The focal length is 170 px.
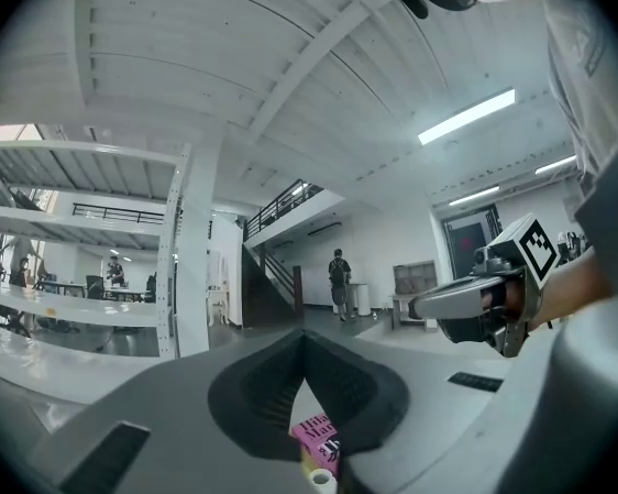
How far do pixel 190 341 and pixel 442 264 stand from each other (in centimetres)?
419.3

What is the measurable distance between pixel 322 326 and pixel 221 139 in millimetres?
3330

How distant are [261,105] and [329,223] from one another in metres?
3.78

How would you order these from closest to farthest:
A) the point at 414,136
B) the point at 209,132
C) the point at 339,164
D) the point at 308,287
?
the point at 209,132, the point at 414,136, the point at 339,164, the point at 308,287

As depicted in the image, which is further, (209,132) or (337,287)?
(337,287)

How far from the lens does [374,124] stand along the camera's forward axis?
1686 mm

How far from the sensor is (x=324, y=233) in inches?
198.89

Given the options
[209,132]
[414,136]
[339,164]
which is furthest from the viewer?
[339,164]

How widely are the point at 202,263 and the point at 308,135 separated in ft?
6.15

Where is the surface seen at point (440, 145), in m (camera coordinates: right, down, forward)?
(2.014, -1.531, 1.894)

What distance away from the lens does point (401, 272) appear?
10.881ft

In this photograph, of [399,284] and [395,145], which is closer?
[395,145]

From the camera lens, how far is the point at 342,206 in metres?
3.74

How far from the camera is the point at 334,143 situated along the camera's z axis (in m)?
2.01

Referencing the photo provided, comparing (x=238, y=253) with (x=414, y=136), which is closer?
(x=414, y=136)

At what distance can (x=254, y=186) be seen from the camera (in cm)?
737.8

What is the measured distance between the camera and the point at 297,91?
1263mm

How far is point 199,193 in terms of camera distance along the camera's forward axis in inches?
47.58

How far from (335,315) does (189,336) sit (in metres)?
3.45

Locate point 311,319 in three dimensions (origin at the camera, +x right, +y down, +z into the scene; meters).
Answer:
(0.064, 1.662, 3.627)

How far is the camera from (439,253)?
2849mm

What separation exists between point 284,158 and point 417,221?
2966 mm

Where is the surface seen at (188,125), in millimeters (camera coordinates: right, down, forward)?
(-1193, -1191, 1193)
